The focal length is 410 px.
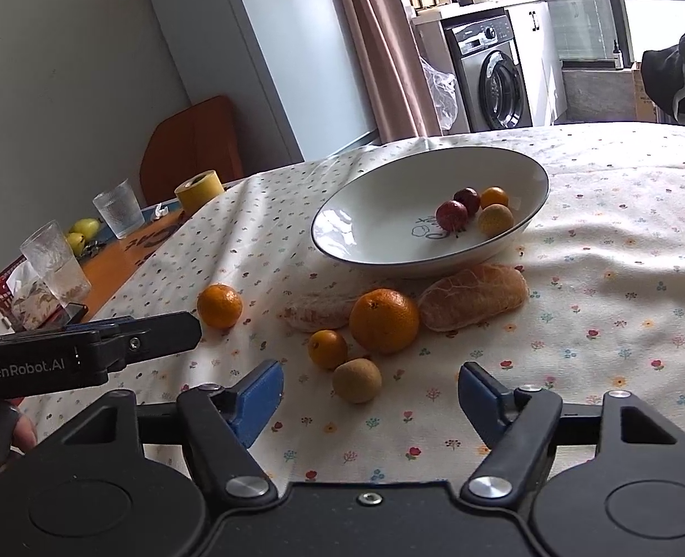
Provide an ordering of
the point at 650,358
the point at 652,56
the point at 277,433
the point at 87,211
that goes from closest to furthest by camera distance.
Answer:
the point at 650,358 → the point at 277,433 → the point at 652,56 → the point at 87,211

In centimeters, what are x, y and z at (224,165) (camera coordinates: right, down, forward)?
(-35.7, -33.6, 117.3)

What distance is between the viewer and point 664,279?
20.8cm

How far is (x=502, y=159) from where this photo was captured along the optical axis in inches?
14.22

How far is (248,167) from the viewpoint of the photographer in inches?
52.42

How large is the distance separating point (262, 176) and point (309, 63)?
0.590 metres

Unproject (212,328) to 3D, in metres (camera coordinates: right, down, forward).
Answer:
(-0.115, 0.044, 0.352)

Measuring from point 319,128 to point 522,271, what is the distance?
3.326 ft

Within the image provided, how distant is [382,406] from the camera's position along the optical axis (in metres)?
0.228

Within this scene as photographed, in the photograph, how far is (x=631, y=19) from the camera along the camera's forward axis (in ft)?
5.695

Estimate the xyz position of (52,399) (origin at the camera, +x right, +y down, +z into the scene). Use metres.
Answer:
(-0.312, 0.130, 0.349)

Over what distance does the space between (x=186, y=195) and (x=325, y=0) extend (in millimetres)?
852

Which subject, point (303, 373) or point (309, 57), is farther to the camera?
point (309, 57)

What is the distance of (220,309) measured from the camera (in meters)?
0.331

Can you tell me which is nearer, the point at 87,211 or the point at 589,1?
the point at 87,211

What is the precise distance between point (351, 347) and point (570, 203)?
231 mm

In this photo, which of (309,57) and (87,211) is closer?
(309,57)

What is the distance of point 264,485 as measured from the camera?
59mm

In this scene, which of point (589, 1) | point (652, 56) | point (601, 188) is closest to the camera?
point (601, 188)

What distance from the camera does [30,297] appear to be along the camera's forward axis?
534mm

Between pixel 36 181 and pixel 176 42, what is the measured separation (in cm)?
67.6

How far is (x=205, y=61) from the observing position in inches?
45.63

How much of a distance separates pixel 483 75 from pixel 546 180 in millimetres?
1631
